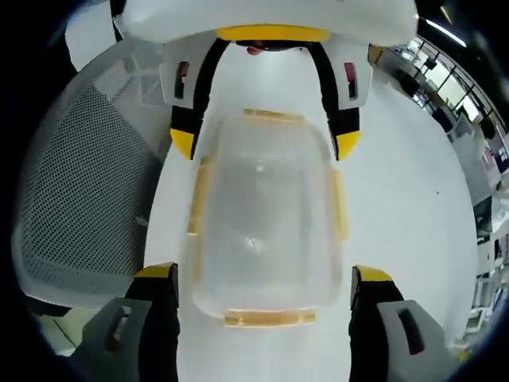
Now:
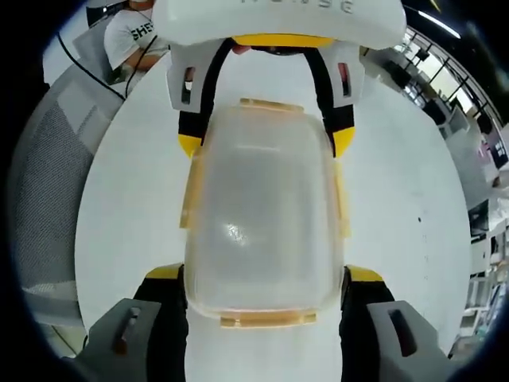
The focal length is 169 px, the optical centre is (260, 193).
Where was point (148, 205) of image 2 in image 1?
[274, 155]
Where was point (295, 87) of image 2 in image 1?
hidden
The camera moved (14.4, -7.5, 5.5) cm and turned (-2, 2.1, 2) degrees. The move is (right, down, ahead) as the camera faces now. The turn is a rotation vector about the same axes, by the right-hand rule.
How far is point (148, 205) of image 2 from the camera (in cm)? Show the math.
In image 1: (274, 155)
Lens distortion: too large to triangulate
Depth ≈ 17.0 cm
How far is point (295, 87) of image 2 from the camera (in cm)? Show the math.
In image 1: hidden, so can't triangulate
Depth ≈ 28.1 cm
